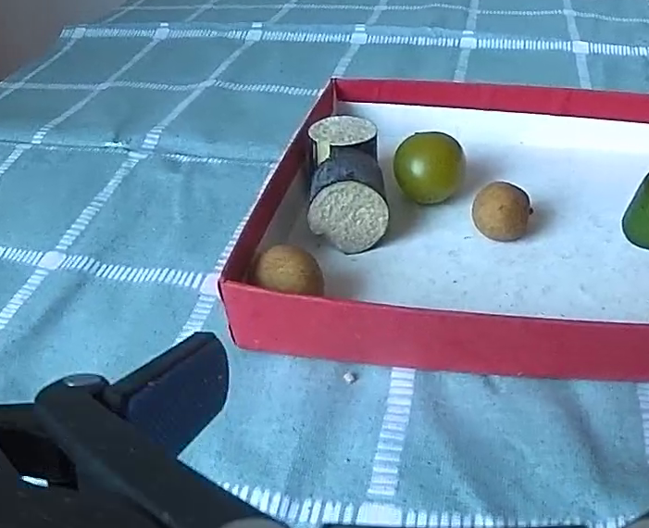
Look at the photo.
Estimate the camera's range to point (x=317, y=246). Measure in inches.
12 in
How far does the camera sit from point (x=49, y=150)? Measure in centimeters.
40 cm
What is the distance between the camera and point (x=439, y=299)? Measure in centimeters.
27 cm
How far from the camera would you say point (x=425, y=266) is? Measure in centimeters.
29 cm
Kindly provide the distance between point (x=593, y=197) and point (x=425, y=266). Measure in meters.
0.10 m
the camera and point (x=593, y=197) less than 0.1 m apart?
No
